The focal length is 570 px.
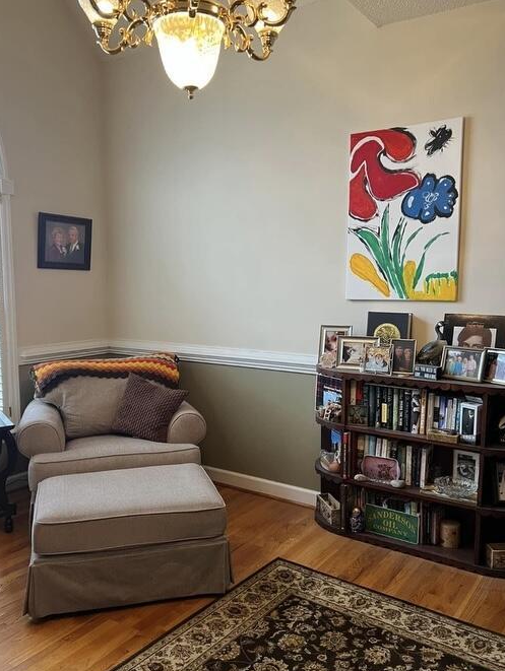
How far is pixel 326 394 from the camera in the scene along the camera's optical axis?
327 centimetres

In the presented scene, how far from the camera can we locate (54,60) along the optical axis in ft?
12.6

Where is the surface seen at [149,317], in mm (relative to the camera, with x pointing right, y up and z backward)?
(-757, 134, -4218)

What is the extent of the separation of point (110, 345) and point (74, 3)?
2378mm

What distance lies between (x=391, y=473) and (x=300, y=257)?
1370mm

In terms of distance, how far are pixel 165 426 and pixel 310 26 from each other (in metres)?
2.46

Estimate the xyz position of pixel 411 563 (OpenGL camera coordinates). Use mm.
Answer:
(802, -1158, -2898)

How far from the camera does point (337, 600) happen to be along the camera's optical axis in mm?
2539

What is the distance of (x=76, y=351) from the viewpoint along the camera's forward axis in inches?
164

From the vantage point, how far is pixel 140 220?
4.18 meters

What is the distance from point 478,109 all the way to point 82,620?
3.03 m

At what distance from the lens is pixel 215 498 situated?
255 cm

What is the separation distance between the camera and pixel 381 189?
10.5 feet

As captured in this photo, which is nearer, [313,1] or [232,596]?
[232,596]

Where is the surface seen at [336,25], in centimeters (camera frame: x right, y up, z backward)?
(47, 174, -327)

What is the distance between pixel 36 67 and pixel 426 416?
3.25 metres

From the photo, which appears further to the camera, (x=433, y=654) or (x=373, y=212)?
(x=373, y=212)

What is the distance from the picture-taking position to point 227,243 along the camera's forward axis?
3.79m

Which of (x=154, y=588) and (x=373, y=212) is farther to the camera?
(x=373, y=212)

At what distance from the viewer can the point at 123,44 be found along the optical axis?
193 cm

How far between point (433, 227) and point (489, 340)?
2.16 feet
